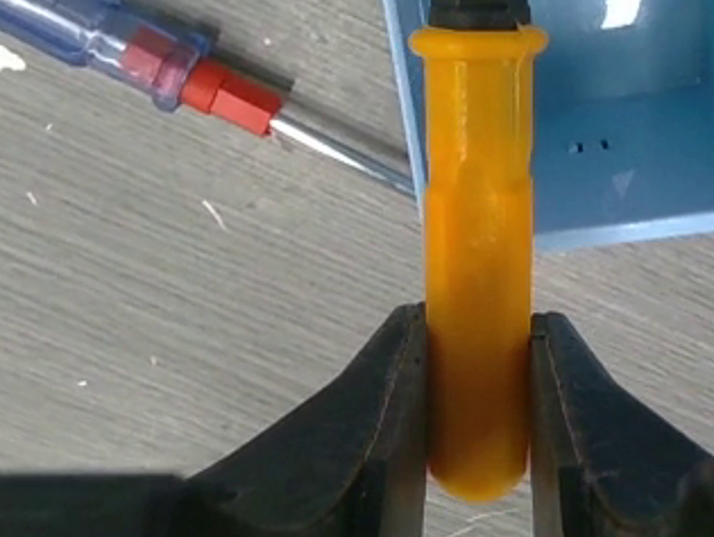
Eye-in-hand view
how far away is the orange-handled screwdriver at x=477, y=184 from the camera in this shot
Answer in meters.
0.121 metres.
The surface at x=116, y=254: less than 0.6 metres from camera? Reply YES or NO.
YES.
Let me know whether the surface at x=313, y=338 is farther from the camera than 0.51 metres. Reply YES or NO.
NO.
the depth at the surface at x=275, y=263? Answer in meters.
0.255 metres.
